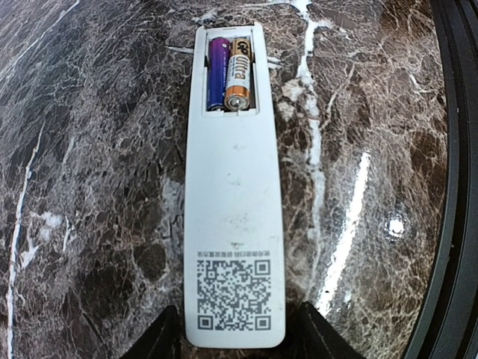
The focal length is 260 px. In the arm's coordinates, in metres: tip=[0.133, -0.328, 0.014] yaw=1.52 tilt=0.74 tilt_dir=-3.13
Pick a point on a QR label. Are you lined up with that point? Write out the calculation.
QR label: at (233, 287)
Where the gripper would land if lowered vertically: (238, 316)
Error right in the image ≈ -0.001 m
Error up in the image ≈ 0.014 m
Image right, in the arm's axes = (cos(yaw), sin(yaw)) = (cos(1.52), sin(1.52)) = (0.051, 0.999)
Image up, in the arm's axes = (-sin(yaw), cos(yaw)) = (-0.999, 0.051)
Move = error right × image right + error up × image up = -0.001 × (0.051, 0.999) + 0.014 × (-0.999, 0.051) = (-0.014, 0.000) m
New position = tip + move = (0.133, -0.328) + (-0.014, 0.000) = (0.119, -0.328) m
Length of the move = √((-0.014)² + 0.000²) = 0.014 m
Lined up (within 0.02 m)? 0.014 < 0.02, so yes
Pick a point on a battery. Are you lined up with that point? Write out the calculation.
Battery: at (219, 45)
Where the gripper would land if lowered vertically: (238, 316)
Error right in the image ≈ -0.005 m
Error up in the image ≈ 0.122 m
Image right, in the arm's axes = (cos(yaw), sin(yaw)) = (cos(1.52), sin(1.52)) = (0.051, 0.999)
Image up, in the arm's axes = (-sin(yaw), cos(yaw)) = (-0.999, 0.051)
Move = error right × image right + error up × image up = -0.005 × (0.051, 0.999) + 0.122 × (-0.999, 0.051) = (-0.122, 0.001) m
New position = tip + move = (0.133, -0.328) + (-0.122, 0.001) = (0.011, -0.327) m
Length of the move = √((-0.122)² + 0.001²) = 0.122 m
Lined up (within 0.02 m)? 0.122 ≥ 0.02, so no
